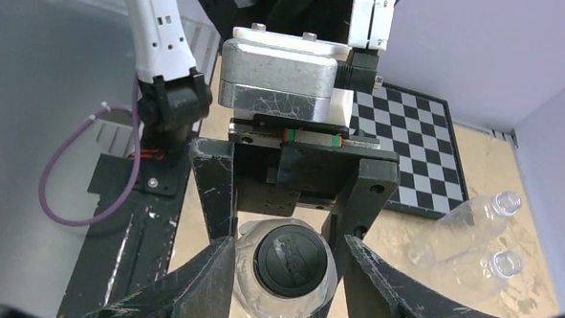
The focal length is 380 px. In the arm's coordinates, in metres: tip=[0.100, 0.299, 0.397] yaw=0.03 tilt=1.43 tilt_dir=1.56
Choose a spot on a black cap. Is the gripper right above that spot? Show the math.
Black cap: pixel (292, 261)
Going straight down, the gripper lands at: (287, 244)
Gap right in the picture ≈ 0.002 m
Gap up in the picture ≈ -0.006 m
Picture right, in the arm's axes = (cos(yaw), sin(yaw)) = (cos(0.03), sin(0.03)) = (1.000, 0.030)
Picture up, in the arm's axes = (-sin(yaw), cos(yaw)) = (-0.030, 1.000)
Move = gap right × picture right + gap up × picture up = 0.002 × (1.000, 0.030) + (-0.006) × (-0.030, 1.000) = (0.002, -0.006) m
Goal = tip + move = (0.100, 0.299) + (0.002, -0.006) = (0.102, 0.293) m
Length of the move = √(0.002² + (-0.006)²) = 0.006 m
Lined up (within 0.02 m)? 0.006 < 0.02, so yes
